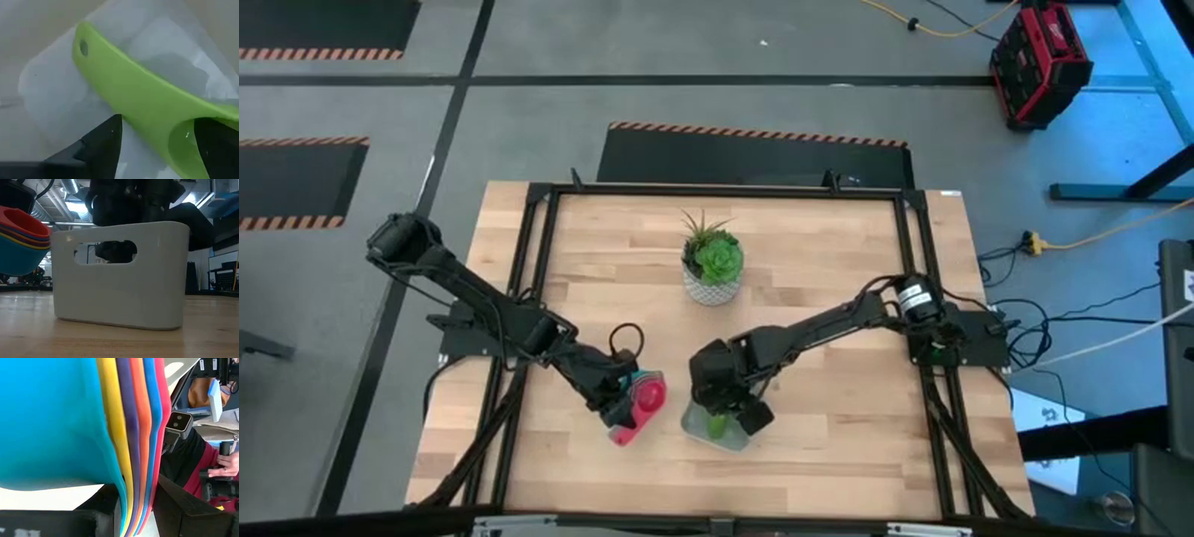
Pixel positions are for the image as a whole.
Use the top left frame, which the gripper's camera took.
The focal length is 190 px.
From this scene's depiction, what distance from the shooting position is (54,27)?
120mm

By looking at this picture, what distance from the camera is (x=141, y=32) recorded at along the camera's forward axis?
12.0 cm

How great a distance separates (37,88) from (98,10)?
0.210 feet

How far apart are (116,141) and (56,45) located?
0.241ft

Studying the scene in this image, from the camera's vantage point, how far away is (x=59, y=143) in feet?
0.414

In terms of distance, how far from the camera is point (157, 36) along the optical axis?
119 millimetres

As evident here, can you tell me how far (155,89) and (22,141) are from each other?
0.094m

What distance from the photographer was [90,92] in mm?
123

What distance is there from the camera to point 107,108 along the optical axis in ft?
0.400

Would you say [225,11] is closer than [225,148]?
No

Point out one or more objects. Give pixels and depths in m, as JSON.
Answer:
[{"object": "basket floor", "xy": [47, 107], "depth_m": 0.126}, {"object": "green measuring cup", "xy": [146, 101], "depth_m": 0.098}]

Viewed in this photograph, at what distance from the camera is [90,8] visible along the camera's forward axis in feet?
0.404

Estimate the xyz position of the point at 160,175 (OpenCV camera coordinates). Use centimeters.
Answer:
(2.6, 5.5, 11.6)

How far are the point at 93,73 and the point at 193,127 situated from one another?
0.067 m

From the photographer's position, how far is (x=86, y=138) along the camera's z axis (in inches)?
2.98

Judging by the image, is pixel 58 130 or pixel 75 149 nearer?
pixel 75 149

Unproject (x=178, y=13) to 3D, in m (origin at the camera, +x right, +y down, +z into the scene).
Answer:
(0.037, -0.048, 0.118)
